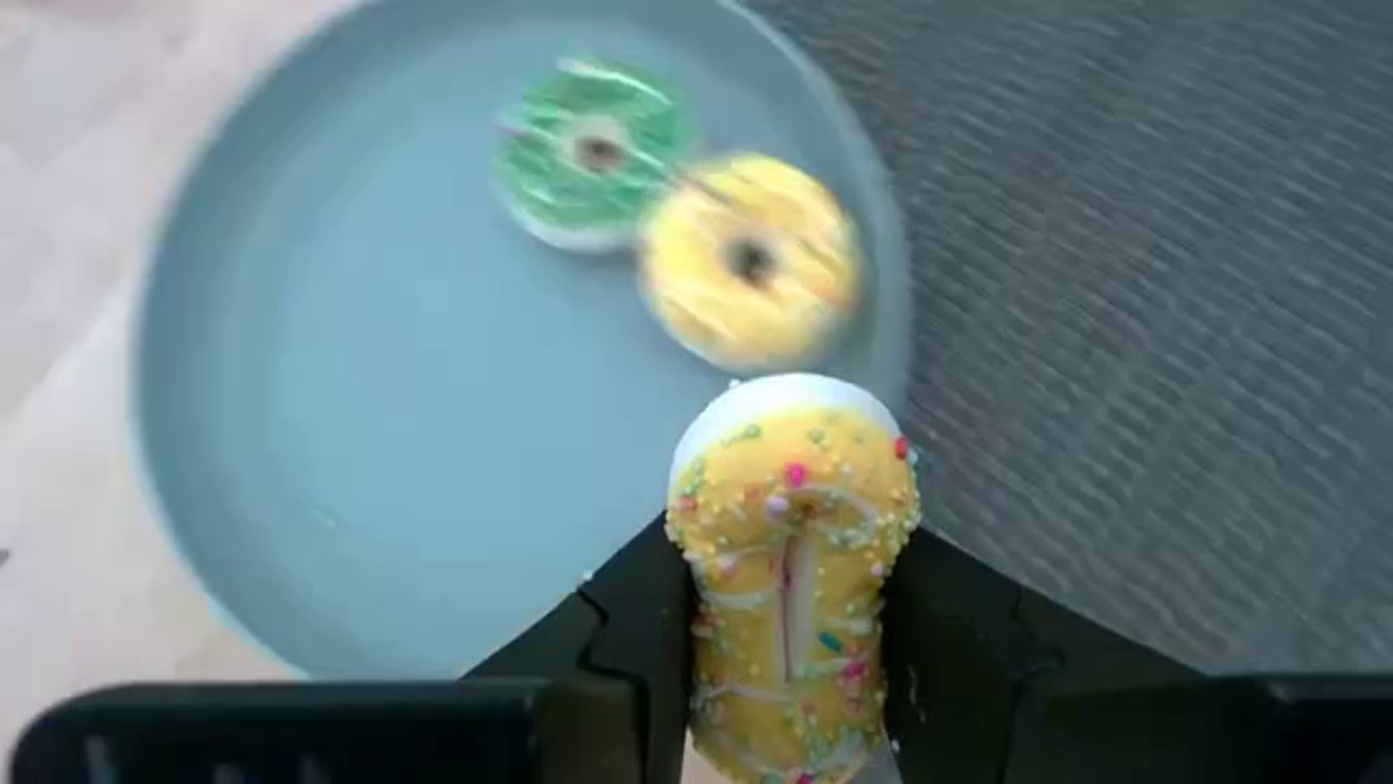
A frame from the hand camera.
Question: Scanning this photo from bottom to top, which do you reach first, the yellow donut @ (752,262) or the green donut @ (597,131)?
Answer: the yellow donut

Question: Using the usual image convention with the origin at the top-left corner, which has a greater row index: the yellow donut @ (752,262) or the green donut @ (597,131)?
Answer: the yellow donut

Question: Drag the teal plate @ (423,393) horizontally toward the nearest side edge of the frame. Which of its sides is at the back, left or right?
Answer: right

